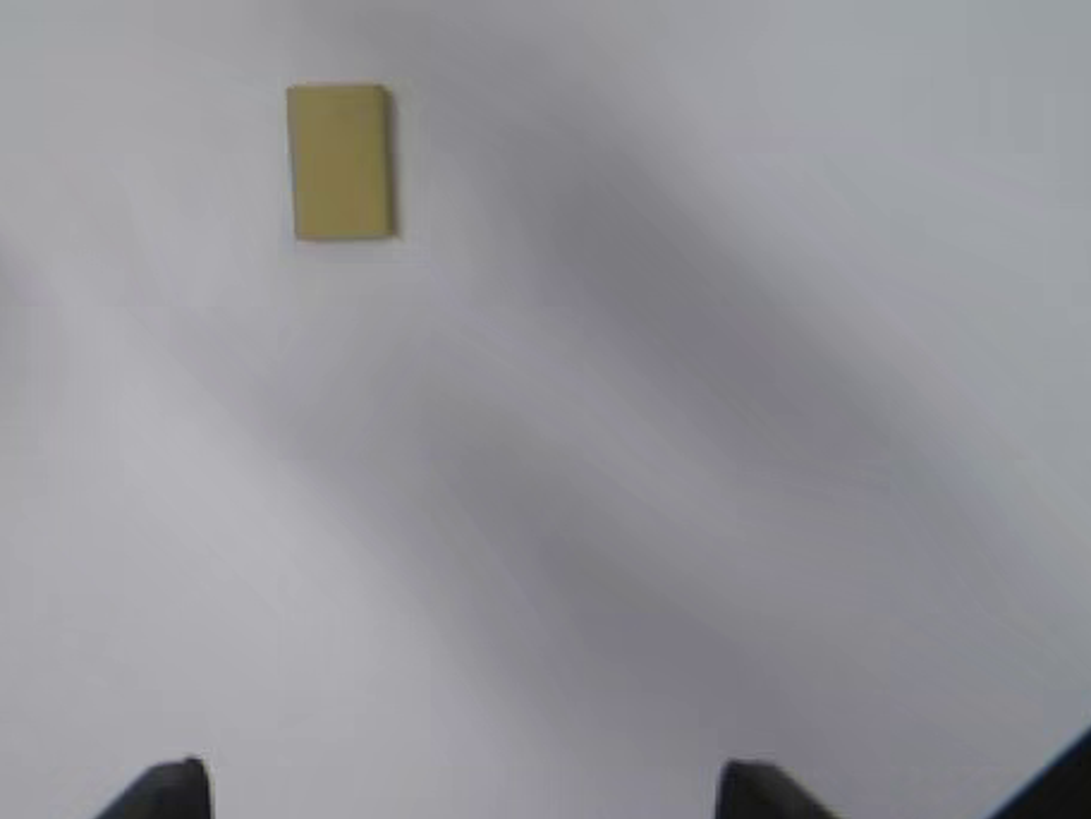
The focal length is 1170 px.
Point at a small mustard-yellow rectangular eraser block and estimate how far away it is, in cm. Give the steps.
Location: (338, 120)
Edge pixels: (338, 86), (344, 239)
Apparent size = √((344 − 338)² + (239 − 86)²) = 153 px
True size ≈ 3.0 cm
Depth = focal length × true size ÷ apparent size = 1170 × 3.0 ÷ 153 = 22.9 cm
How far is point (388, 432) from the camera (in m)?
0.271
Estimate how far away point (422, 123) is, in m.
0.256
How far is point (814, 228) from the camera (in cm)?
26.1
